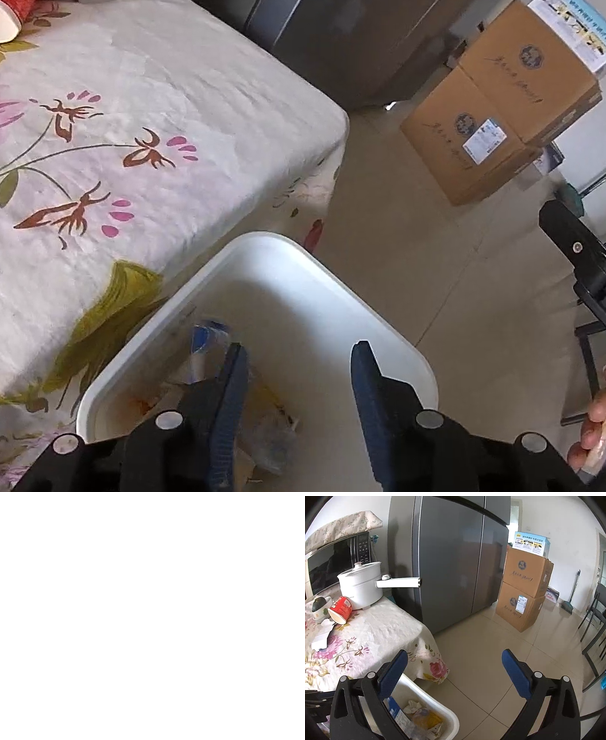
Question: what is distance of the white trash bin @ (364, 312) to the camera
Answer: It's about 28.2 cm away.

Question: How far away does the floral tablecloth @ (106, 116) sit from the point where this was shot?
Answer: It's about 20.0 cm away.

Question: Please tell me the depth of the spot at (21, 131) as seen from the camera.
Answer: 16.3 cm.

Question: How much more depth does the spot at (391, 137) have than the spot at (270, 335)?
Answer: 65.8 cm, approximately.

